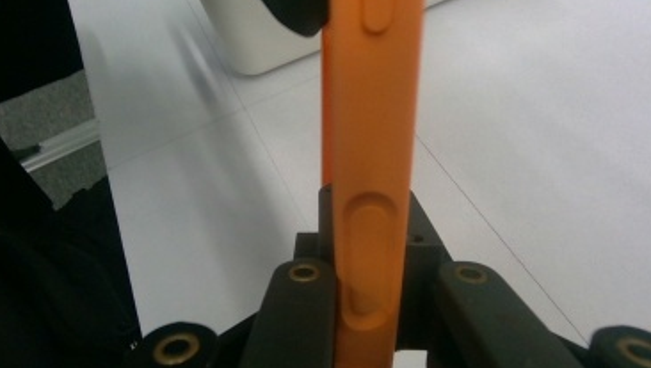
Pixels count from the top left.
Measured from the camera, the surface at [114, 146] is 285 millimeters away.
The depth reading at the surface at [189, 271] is 227 millimeters.
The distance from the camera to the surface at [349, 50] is 56 millimeters.
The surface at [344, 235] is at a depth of 68 millimeters.
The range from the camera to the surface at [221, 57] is 323 millimeters.
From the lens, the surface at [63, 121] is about 1268 millimeters away.
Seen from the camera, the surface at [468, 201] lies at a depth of 228 millimeters.
